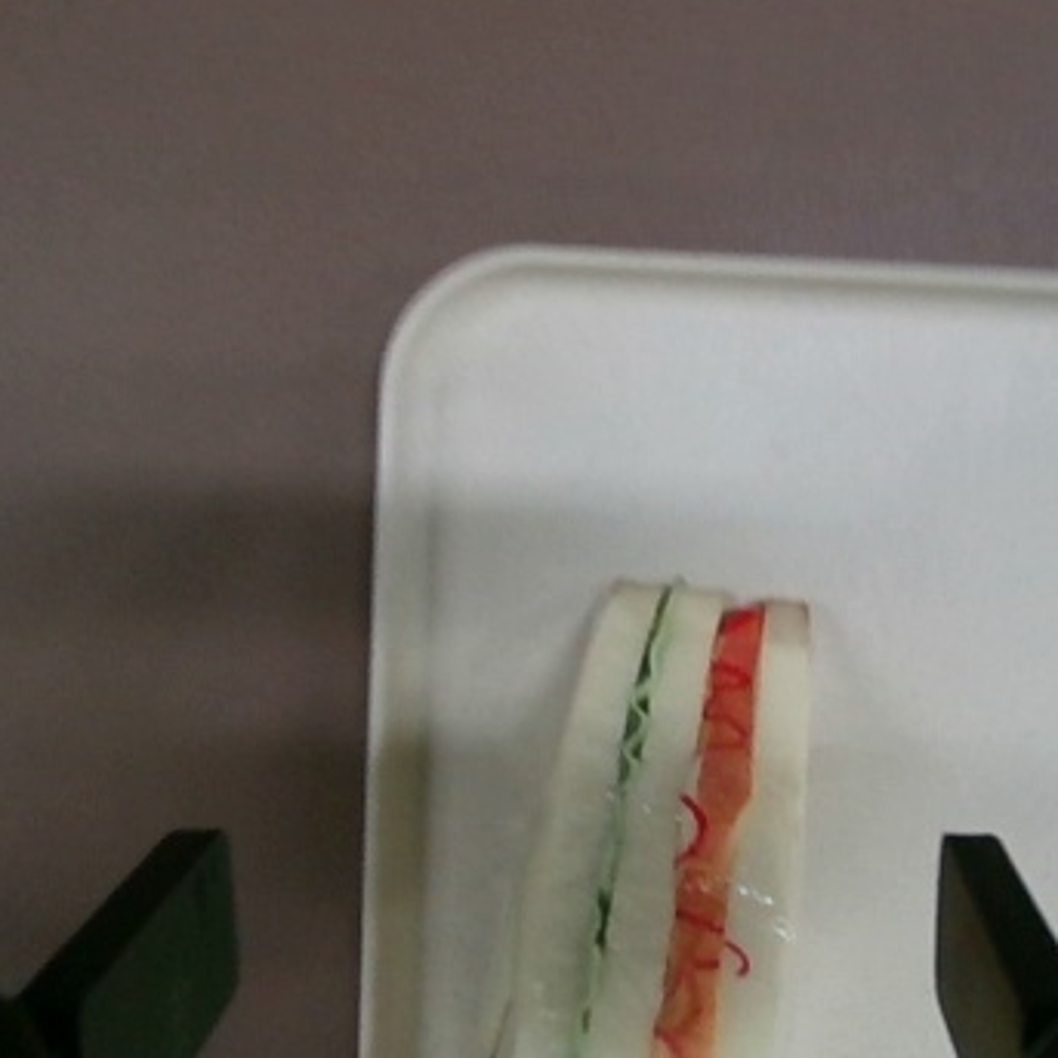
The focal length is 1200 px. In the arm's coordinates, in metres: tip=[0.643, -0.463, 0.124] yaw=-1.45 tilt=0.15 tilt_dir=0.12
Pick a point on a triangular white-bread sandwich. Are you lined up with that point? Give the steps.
Triangular white-bread sandwich: pixel (630, 1004)
Where the gripper would land: (627, 696)
Offset right in the image ≈ 0.002 m
Offset up in the image ≈ -0.051 m
Image right, in the arm's axes = (cos(yaw), sin(yaw)) = (cos(-1.45), sin(-1.45)) = (0.121, -0.993)
Image up, in the arm's axes = (-sin(yaw), cos(yaw)) = (0.993, 0.121)
Move = offset right · image right + offset up · image up = 0.002 · (0.121, -0.993) + (-0.051) · (0.993, 0.121) = (-0.050, -0.008) m
Target = tip + move = (0.643, -0.463) + (-0.050, -0.008) = (0.593, -0.471) m
Distance to move = √((-0.050)² + (-0.008)²) = 0.051 m
Lined up (within 0.02 m)? 0.051 ≥ 0.02, so no
